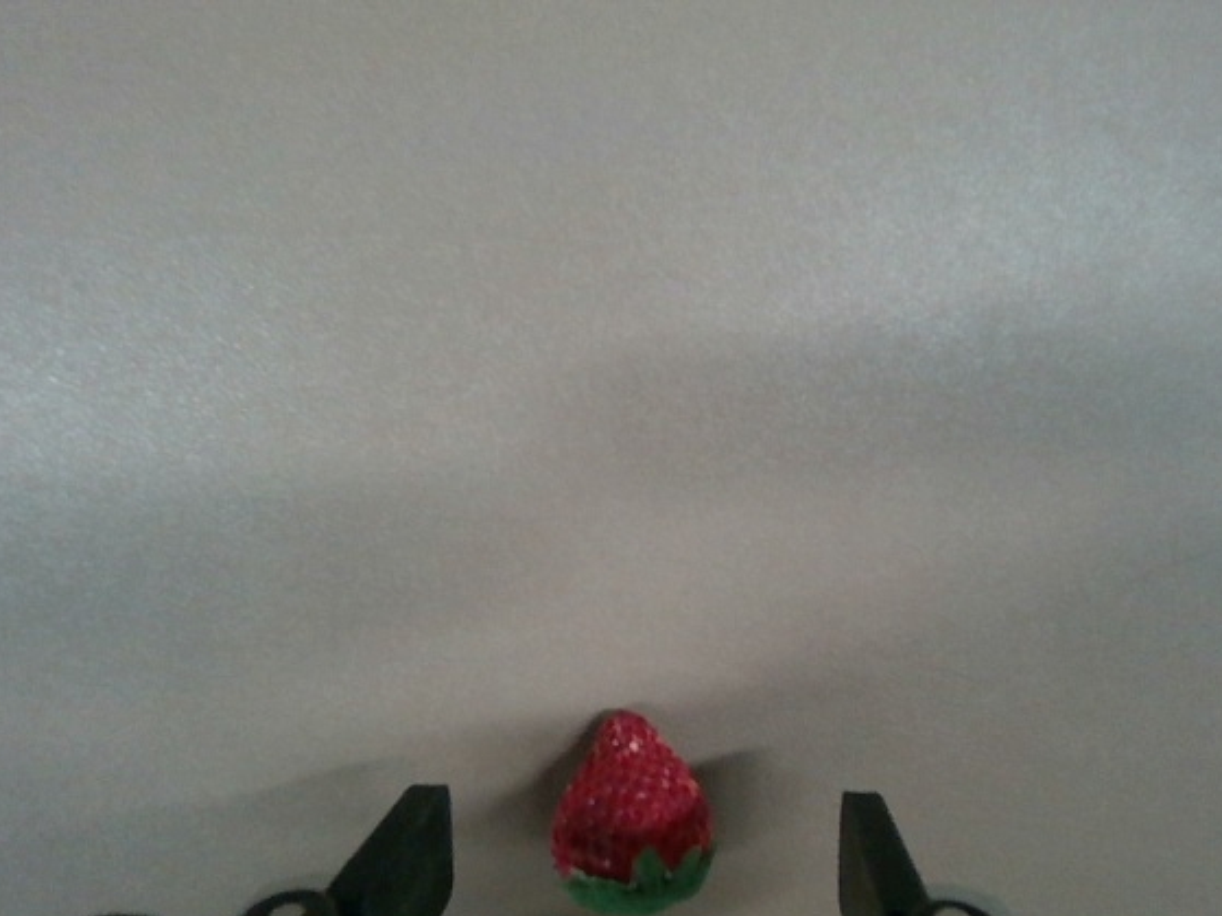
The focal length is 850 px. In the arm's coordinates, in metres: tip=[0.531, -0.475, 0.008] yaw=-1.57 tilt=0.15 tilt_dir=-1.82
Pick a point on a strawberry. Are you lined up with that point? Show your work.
Strawberry: pixel (628, 816)
Spot straight below the gripper: (644, 854)
Error right in the picture ≈ -0.003 m
Error up in the picture ≈ 0.012 m
Picture right, in the arm's axes = (cos(yaw), sin(yaw)) = (cos(-1.57), sin(-1.57)) = (0.001, -1.000)
Picture up, in the arm's axes = (-sin(yaw), cos(yaw)) = (1.000, 0.001)
Move = error right × picture right + error up × picture up = -0.003 × (0.001, -1.000) + 0.012 × (1.000, 0.001) = (0.012, 0.003) m
Target = tip + move = (0.531, -0.475) + (0.012, 0.003) = (0.543, -0.472) m
Length of the move = √(0.012² + 0.003²) = 0.012 m
Lined up (within 0.02 m)? 0.012 < 0.02, so yes
